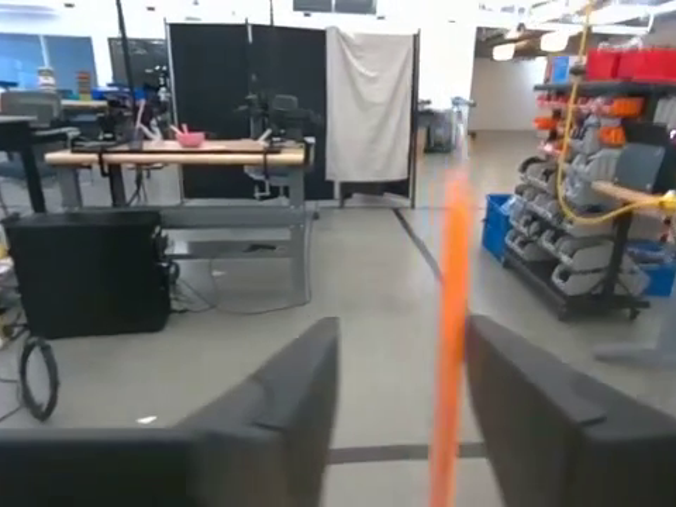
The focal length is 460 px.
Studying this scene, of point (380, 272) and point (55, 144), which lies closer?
point (55, 144)

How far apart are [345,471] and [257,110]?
2.121 metres

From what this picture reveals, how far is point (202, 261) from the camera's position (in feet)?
10.242

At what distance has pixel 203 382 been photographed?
6.302 ft

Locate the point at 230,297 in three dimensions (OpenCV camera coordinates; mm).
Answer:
(-617, 257, 2671)

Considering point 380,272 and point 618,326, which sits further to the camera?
point 380,272

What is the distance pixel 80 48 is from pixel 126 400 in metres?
4.012

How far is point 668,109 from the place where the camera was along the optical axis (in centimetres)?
198.5

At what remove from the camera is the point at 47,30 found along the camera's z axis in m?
4.361

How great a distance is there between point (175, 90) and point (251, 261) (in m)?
2.012

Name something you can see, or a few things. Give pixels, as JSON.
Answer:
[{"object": "thin orange utensil", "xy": [451, 351]}]

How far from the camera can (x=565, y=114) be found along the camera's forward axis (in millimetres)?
2519

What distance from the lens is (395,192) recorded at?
501.5 centimetres

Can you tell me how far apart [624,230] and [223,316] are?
2179mm

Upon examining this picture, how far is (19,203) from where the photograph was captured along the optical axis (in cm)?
301.5

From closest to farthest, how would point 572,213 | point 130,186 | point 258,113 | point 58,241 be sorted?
point 58,241
point 572,213
point 258,113
point 130,186

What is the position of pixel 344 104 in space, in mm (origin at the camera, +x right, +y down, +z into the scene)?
(68, -1456, 4497)

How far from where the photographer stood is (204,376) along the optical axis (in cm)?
196.4
